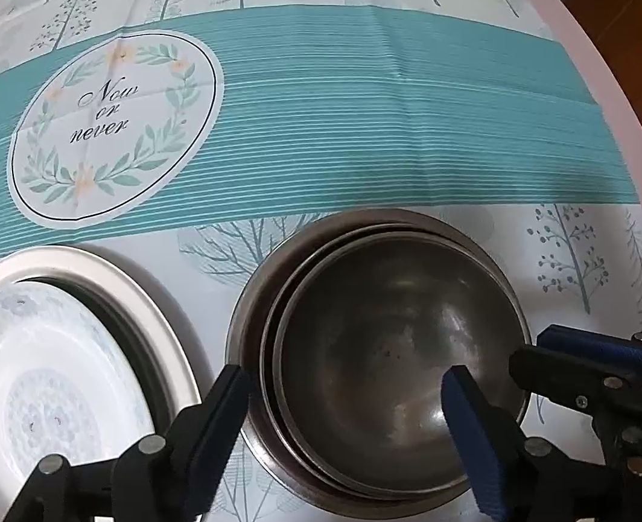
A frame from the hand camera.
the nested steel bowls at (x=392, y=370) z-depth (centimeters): 15.2
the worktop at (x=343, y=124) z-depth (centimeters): 25.7
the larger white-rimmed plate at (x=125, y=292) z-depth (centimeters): 19.1
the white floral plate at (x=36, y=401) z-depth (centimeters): 16.8
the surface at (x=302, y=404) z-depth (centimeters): 13.9
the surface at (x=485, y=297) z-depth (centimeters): 15.2
